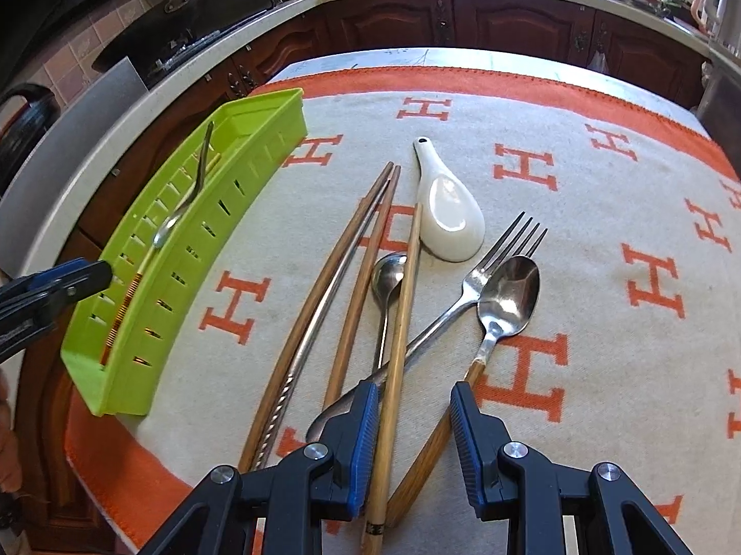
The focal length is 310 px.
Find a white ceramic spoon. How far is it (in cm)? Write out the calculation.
Location: (452, 220)
Endpoints: (416, 201), (473, 196)
Span in the image = √((473 - 416)² + (201 - 196)²) = 57 px
Actual span ≈ 3.3 cm
Distance from the camera = focal length · actual span / span in the image = 310 · 3.3 / 57 = 17.9 cm
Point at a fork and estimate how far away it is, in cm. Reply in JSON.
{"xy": [476, 282], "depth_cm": 16.5}
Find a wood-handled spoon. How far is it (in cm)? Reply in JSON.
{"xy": [507, 292], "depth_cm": 15.5}
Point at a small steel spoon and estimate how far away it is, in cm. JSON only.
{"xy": [388, 277], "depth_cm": 16.7}
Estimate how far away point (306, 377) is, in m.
0.16
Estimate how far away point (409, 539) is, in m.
0.12
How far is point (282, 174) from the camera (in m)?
0.23
